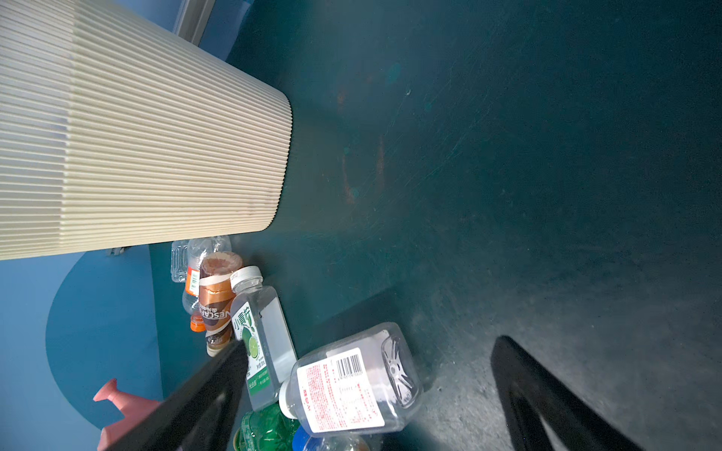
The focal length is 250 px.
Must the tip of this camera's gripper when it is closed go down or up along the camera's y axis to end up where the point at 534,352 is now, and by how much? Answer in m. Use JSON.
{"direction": "down", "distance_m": 0.039}

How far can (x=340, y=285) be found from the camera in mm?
276

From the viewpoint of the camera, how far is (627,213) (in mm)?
141

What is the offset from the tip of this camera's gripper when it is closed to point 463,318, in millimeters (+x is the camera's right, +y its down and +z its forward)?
(79, 30, 100)

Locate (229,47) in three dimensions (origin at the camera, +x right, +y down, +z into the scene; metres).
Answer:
(-0.246, -0.277, 0.469)

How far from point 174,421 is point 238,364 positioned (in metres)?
0.029

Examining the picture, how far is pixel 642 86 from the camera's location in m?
0.139

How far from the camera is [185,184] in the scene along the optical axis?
25.7 cm

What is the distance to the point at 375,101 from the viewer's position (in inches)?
10.05

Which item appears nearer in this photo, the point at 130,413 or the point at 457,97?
the point at 457,97

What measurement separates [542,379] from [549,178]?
132 millimetres

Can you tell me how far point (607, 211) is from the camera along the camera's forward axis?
14.6cm

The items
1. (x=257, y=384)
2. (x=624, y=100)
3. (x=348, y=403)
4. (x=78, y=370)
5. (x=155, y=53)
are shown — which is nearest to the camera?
(x=624, y=100)

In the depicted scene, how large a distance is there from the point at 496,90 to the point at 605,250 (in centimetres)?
11.9

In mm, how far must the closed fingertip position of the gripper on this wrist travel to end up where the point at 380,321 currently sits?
157

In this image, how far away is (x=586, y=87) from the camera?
15.4 cm

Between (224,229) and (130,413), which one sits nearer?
(224,229)

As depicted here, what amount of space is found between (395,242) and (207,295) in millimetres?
292

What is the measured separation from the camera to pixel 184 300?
0.411 meters

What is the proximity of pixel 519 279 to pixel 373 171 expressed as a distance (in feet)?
0.488

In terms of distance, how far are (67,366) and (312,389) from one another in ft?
2.534

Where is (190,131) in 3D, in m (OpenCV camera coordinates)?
(-0.169, -0.070, 0.248)

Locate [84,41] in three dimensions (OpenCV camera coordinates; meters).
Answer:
(-0.205, -0.114, 0.186)

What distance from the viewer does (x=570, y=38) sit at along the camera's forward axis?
0.160 metres

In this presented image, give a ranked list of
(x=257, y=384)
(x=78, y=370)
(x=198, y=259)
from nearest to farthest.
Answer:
(x=257, y=384) < (x=198, y=259) < (x=78, y=370)

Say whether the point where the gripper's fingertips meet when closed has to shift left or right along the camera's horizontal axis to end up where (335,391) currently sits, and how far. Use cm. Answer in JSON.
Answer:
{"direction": "left", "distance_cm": 2.1}
